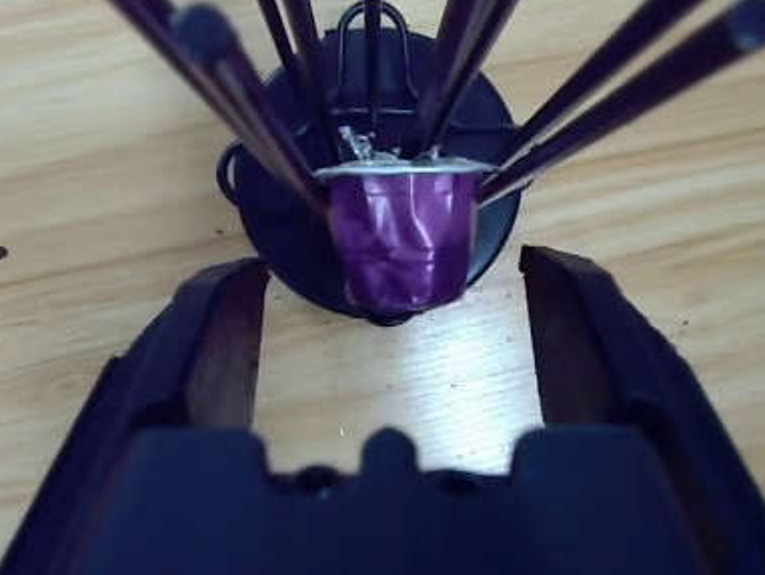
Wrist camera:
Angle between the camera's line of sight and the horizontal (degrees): 87°
